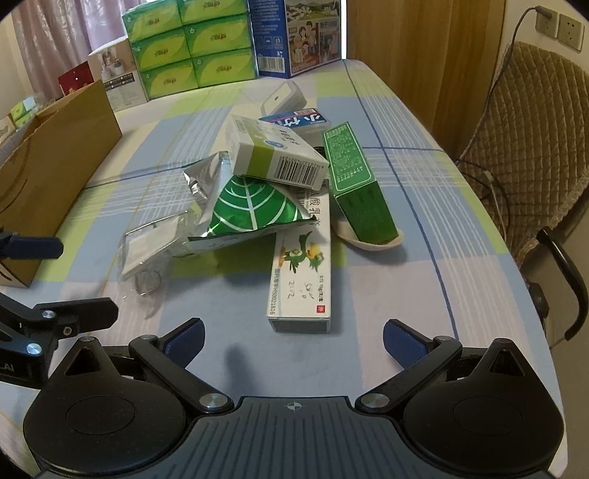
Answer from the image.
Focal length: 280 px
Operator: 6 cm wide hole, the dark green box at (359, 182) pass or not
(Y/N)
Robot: Y
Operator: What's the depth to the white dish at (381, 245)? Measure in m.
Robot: ~0.198 m
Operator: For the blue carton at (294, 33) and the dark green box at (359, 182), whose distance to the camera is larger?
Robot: The blue carton
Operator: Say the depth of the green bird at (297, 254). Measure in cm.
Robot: ~18.9 cm
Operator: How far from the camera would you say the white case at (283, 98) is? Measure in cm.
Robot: ~32.3 cm
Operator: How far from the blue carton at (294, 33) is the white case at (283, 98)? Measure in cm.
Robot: ~25.9 cm
